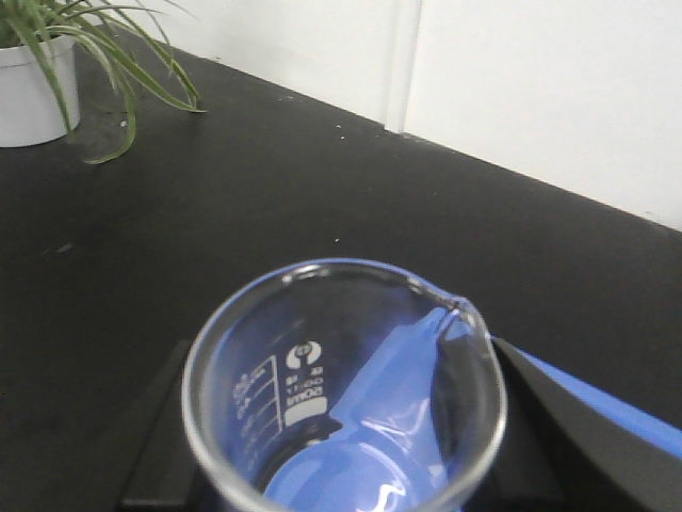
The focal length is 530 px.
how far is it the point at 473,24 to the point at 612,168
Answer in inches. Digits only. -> 9.9
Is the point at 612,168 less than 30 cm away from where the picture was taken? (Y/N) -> N
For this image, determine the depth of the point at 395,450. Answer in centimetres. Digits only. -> 12.3
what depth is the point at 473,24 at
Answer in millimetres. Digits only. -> 683
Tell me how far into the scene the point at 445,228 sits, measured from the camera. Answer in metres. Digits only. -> 0.603
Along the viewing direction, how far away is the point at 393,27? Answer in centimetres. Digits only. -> 75.6
